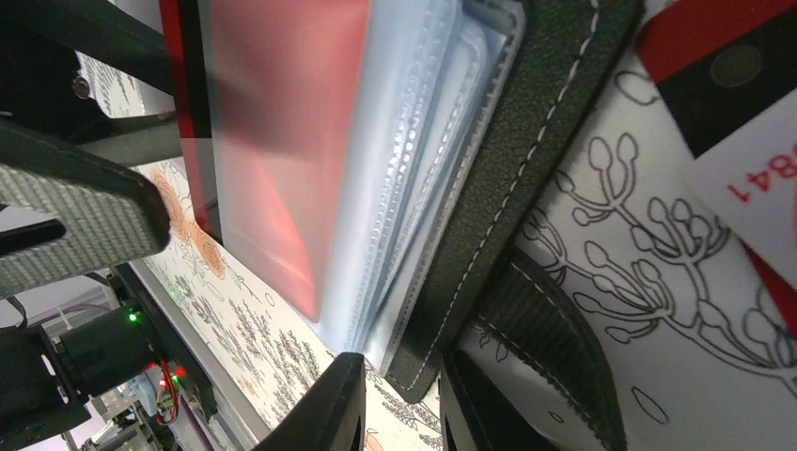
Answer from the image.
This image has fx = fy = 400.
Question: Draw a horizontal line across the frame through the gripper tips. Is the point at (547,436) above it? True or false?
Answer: false

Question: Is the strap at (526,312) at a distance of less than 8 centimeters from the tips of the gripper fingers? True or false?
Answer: true

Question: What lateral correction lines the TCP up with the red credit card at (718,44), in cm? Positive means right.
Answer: 3.2

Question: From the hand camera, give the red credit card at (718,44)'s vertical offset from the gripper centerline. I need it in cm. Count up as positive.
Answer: 7.1

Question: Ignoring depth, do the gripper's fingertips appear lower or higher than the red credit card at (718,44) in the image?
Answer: lower

